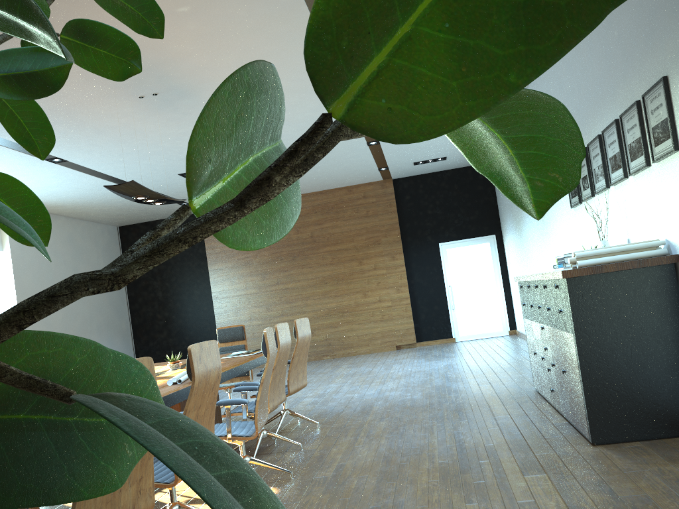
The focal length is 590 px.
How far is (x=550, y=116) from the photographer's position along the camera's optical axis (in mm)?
486

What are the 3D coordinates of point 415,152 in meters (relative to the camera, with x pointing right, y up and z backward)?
(1.38, 2.35, -10.65)

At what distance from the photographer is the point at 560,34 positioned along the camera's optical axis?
28 cm

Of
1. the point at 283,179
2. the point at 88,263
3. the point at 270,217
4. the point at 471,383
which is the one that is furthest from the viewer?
the point at 88,263

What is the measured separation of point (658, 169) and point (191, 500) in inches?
158

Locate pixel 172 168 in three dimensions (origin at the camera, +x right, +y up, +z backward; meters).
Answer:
(-2.67, 1.81, -9.39)

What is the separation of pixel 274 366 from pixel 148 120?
3817 millimetres

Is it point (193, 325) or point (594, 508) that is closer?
point (594, 508)

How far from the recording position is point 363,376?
9.36 m

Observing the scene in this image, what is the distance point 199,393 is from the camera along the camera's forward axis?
3.30 metres

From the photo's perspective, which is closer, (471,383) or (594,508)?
(594,508)

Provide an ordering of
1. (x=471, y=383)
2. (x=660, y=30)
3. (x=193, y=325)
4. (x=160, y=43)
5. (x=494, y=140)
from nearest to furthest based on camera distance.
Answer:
(x=494, y=140) < (x=660, y=30) < (x=160, y=43) < (x=471, y=383) < (x=193, y=325)

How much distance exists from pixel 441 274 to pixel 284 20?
8346 millimetres

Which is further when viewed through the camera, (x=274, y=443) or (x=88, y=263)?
(x=88, y=263)

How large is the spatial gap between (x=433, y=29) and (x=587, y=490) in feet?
11.5

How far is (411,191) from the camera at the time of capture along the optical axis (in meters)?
12.8

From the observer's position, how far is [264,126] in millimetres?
429

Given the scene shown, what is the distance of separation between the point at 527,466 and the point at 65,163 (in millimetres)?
7368

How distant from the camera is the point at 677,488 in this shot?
123 inches

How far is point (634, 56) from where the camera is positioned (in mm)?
4195

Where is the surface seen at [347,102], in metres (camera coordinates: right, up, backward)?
(0.00, 0.10, -0.33)

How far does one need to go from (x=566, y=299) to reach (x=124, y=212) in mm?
10298

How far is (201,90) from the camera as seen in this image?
636cm
